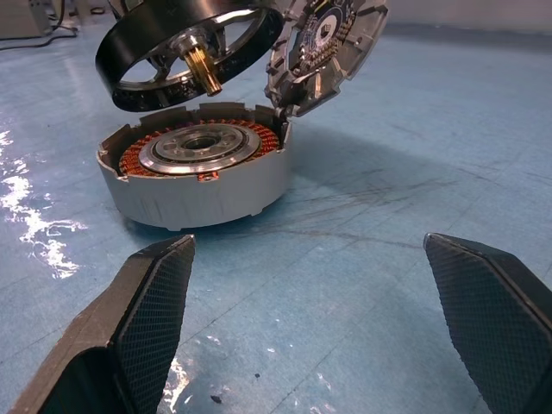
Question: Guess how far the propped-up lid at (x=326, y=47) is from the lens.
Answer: 17.4 centimetres

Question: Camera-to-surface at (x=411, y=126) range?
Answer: 23.9 centimetres

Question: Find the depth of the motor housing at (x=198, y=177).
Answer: 13.5 centimetres

